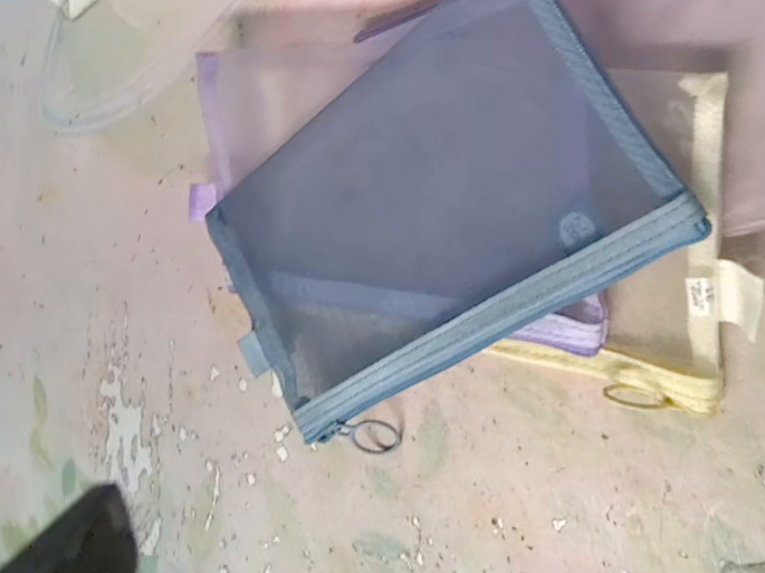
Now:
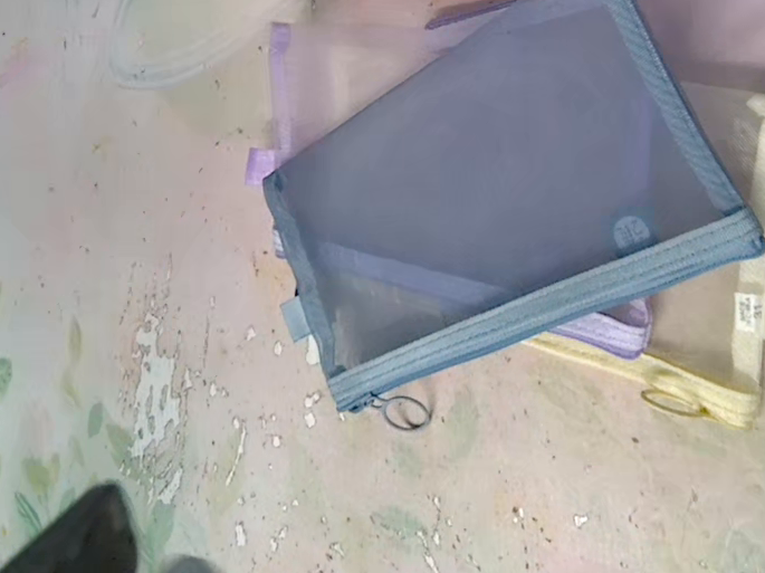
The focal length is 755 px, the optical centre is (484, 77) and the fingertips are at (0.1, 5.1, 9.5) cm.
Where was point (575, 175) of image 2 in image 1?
[514, 175]
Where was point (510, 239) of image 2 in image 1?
[458, 248]
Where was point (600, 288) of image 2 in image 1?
[552, 288]
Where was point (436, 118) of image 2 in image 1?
[371, 133]
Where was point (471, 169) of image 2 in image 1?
[412, 181]
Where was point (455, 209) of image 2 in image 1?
[399, 224]
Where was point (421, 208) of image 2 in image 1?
[366, 227]
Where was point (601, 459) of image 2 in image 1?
[573, 460]
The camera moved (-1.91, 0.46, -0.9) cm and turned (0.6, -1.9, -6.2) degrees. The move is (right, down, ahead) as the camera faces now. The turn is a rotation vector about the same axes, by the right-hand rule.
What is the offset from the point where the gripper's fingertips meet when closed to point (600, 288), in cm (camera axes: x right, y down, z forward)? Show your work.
Same point in image 1: (552, 288)
Lens distortion: small
Corrected for the turn = (552, 288) rotated by (-0.6, 1.9, 6.2) degrees = (554, 305)
Disparity in x = 554 - 600 = -46 px
Pixels from centre = 554 - 484 = 70 px
Depth = (focal length * move right - pixels from centre * move ahead) / disparity = (755 * (-1.91) - 70 * (-0.9)) / (-46) = (-1442.05 - (-63)) / (-46) = -1379.05 / (-46) = 30.0 cm
Right of the camera ~ 4.6 cm
Down from the camera ~ 7.8 cm
Offset = (right, down, depth) - fingertips = (4.6, 7.8, 30.0) - (0.1, 5.1, 9.5) = (4.5, 2.7, 20.5) cm
Between the fingers? no
